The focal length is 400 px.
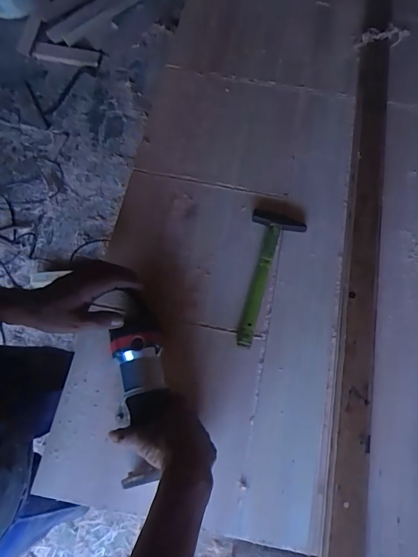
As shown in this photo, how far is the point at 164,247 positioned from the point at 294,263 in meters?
0.220

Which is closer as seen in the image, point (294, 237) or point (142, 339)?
point (142, 339)

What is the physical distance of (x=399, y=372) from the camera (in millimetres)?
620

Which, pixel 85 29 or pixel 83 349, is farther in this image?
pixel 85 29

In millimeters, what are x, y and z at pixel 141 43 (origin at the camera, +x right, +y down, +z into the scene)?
(-297, -1035, 1764)

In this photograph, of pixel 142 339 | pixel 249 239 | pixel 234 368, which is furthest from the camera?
pixel 249 239

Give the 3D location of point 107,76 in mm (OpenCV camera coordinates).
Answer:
(-435, -865, 1717)

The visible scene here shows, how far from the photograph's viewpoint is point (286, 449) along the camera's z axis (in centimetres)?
57.5

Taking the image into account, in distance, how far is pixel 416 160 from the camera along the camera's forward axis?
2.435ft

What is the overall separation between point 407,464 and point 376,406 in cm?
8.6

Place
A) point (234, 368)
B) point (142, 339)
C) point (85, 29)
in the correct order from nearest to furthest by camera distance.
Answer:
point (142, 339), point (234, 368), point (85, 29)

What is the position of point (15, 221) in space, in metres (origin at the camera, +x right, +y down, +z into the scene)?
(-0.713, -0.210, 1.477)

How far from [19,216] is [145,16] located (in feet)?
3.409

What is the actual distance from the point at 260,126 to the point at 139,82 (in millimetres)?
1190

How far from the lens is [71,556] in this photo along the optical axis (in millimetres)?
1170

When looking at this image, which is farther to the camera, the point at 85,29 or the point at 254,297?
the point at 85,29

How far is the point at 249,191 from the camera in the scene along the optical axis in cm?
72.1

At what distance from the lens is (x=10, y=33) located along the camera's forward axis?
1.716 metres

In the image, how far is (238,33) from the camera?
1.657 meters

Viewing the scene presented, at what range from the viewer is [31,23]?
1.696 meters

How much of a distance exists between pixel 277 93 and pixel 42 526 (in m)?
0.877

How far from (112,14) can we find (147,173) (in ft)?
4.551

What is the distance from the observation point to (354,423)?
0.576 metres
